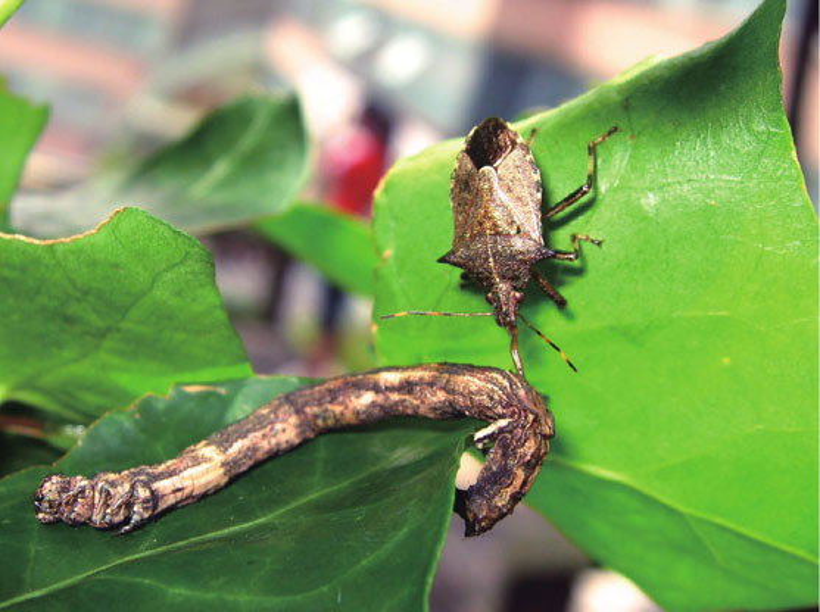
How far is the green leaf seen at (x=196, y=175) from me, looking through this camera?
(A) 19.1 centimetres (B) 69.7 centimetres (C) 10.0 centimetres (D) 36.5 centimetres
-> C
